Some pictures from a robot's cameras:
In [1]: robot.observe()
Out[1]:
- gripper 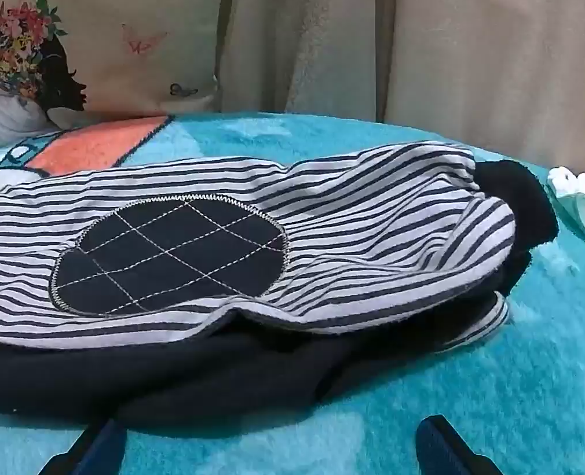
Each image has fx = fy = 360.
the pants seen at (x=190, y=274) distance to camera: 14.0 centimetres.
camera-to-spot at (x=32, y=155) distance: 27.9 centimetres.
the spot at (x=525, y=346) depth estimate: 11.9 centimetres.
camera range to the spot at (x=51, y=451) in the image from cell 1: 8.2 centimetres.
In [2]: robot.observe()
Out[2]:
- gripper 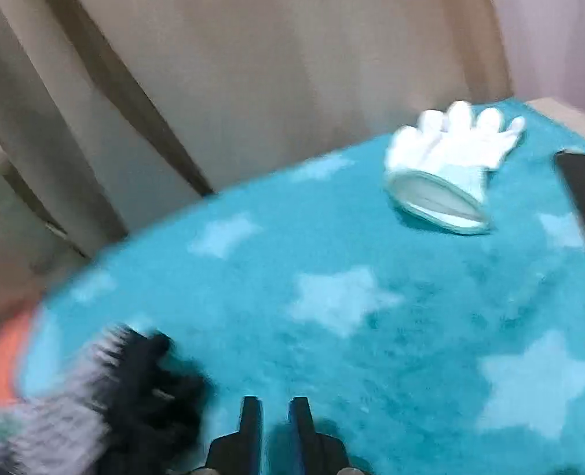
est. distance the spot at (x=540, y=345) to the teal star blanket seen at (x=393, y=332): 7.0 centimetres.
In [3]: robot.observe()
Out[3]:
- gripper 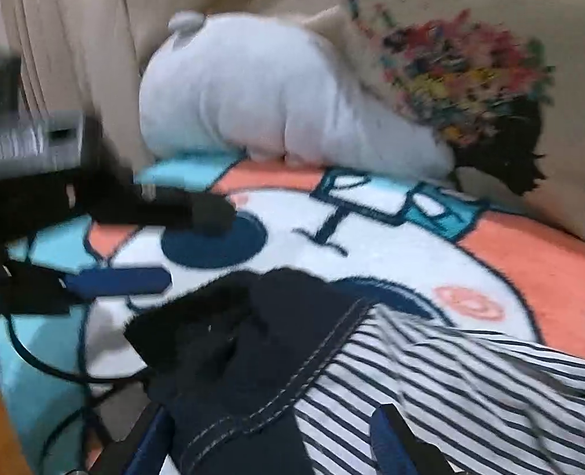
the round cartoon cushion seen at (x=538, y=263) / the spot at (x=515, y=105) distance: 11.5 centimetres.
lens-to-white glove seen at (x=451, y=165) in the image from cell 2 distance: 23.0 centimetres.
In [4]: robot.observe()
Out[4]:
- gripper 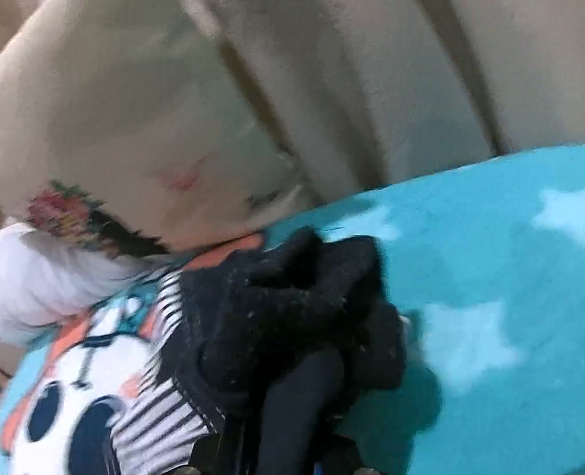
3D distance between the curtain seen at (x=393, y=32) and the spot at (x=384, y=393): 21.4 centimetres.
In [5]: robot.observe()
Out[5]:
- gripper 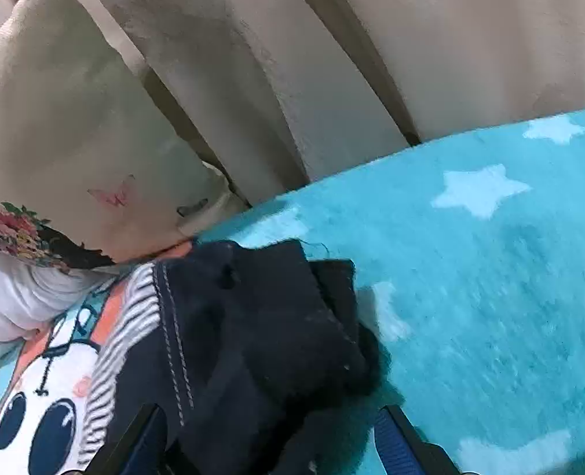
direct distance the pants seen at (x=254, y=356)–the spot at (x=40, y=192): 25.3 centimetres.
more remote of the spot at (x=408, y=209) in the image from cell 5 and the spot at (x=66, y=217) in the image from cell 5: The spot at (x=66, y=217) in the image from cell 5.
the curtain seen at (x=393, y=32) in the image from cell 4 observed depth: 19.7 centimetres.
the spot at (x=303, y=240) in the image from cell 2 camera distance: 23.5 centimetres.
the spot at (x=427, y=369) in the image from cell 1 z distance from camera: 11.3 centimetres.
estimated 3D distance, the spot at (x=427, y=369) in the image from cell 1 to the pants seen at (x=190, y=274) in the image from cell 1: 9.9 centimetres.
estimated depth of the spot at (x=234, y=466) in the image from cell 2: 7.4 centimetres.
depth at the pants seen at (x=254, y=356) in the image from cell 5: 10.4 centimetres.
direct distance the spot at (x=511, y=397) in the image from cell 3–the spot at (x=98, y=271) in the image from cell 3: 21.0 centimetres.
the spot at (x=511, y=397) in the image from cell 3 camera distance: 12.1 centimetres.
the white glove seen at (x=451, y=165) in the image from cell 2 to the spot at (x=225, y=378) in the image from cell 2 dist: 20.1 centimetres.
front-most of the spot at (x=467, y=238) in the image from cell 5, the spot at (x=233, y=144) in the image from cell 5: The spot at (x=467, y=238) in the image from cell 5.
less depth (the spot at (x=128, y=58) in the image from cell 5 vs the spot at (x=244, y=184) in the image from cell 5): The spot at (x=128, y=58) in the image from cell 5.
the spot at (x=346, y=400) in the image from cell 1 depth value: 10.5 centimetres.
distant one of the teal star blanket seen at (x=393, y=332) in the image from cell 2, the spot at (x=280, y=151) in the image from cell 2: The spot at (x=280, y=151) in the image from cell 2.
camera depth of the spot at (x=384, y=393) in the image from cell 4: 15.3 centimetres.
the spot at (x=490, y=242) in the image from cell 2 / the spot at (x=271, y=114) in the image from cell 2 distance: 22.6 centimetres.
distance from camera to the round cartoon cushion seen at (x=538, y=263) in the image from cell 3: 21.5 centimetres.
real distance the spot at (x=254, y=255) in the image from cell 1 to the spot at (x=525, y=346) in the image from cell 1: 12.1 centimetres.
